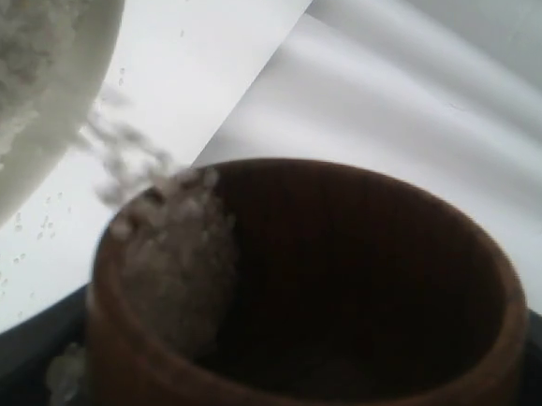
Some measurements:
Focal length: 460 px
Prompt: What is the distance between the camera and pixel 373,65 (cm)? Leave out the unit.
Response: 67.7

Prompt: Which of pixel 430,303 and pixel 183,147 is at the front, depth-wise?
Response: pixel 430,303

Prompt: Estimate depth: pixel 357,21. (in cm) Leave out the unit.
Response: 72.2

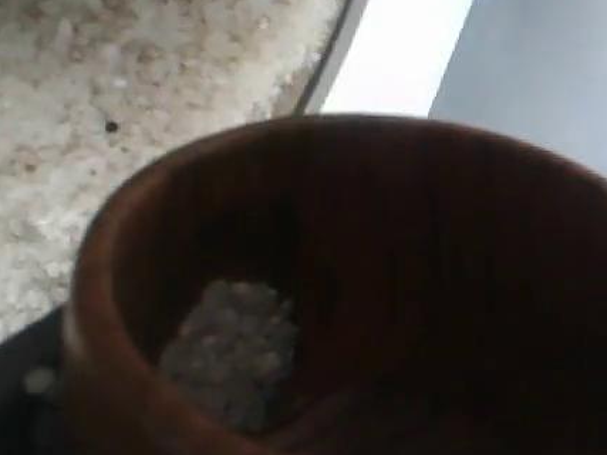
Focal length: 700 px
Prompt: What is the distance between the camera and pixel 7,80 (cm)? Leave out the unit.
Response: 13.3

Prompt: Which of pixel 172,195 and the wooden cup at 388,272 is at the front, depth-wise?
Response: pixel 172,195

Prompt: Estimate depth: pixel 596,194. (in cm) Leave out the unit.
Response: 9.9

